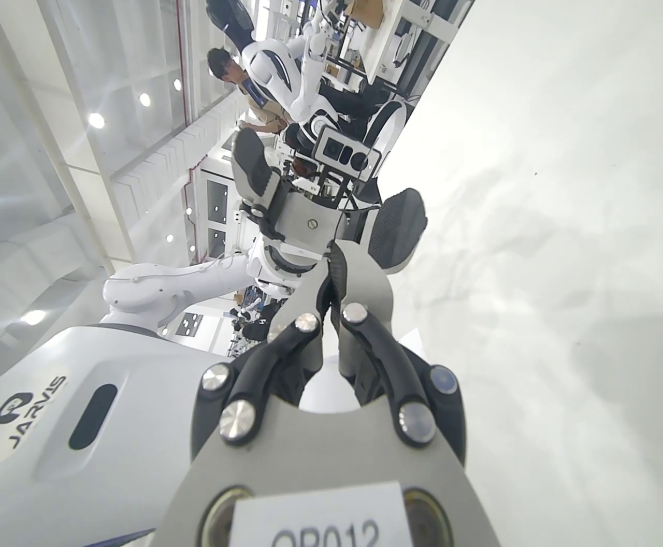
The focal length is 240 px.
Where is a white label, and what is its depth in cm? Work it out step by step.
Location: (366, 515)
Edge pixels: (234, 514), (405, 514)
Size in the image = 405 - 234 = 171 px
Real size ≈ 3.3 cm
Distance from the camera = focal length * real size / size in the image = 240 * 3.3 / 171 = 4.6 cm
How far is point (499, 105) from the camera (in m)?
0.262
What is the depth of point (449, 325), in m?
0.253
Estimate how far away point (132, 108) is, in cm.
355.6
